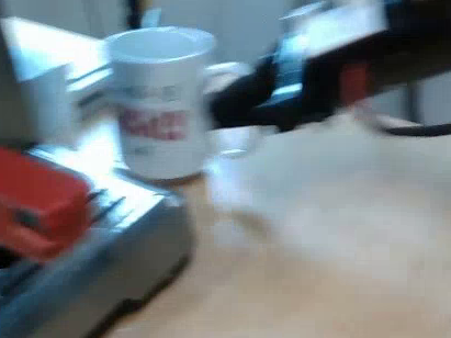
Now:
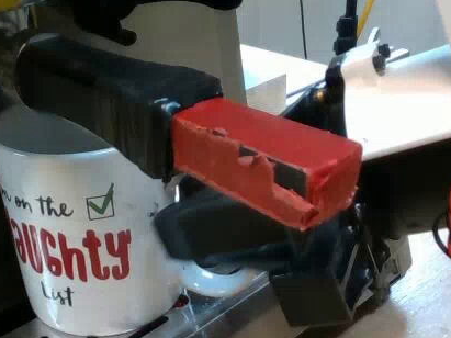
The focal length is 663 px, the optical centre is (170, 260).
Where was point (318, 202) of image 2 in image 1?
[57, 238]
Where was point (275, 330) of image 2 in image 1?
[75, 322]
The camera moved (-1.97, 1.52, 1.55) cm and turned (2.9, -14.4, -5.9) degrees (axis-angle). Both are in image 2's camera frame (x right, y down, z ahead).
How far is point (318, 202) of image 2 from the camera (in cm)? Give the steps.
Match in image 1: (57, 238)
Lens distortion: small
Without the rotation = (57, 238) rotated by (-2.9, 14.4, 5.9) degrees = (226, 269)
Disparity in x = 226 - 318 = -92 px
Pixels from centre = 226 - 170 = 56 px
Depth = (focal length * move right - pixels from centre * move ahead) / disparity = (663 * (-1.97) - 56 * 1.55) / (-92) = (-1306.11 - 86.8) / (-92) = -1392.91 / (-92) = 15.1 cm
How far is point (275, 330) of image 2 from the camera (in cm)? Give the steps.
Match in image 1: (75, 322)
Lens distortion: small
Without the rotation = (75, 322) rotated by (-2.9, 14.4, 5.9) degrees = (235, 354)
Disparity in x = 235 - 275 = -40 px
Pixels from centre = 235 - 170 = 65 px
Depth = (focal length * move right - pixels from centre * move ahead) / disparity = (663 * (-1.97) - 65 * 1.55) / (-40) = (-1306.11 - 100.75) / (-40) = -1406.86 / (-40) = 35.2 cm
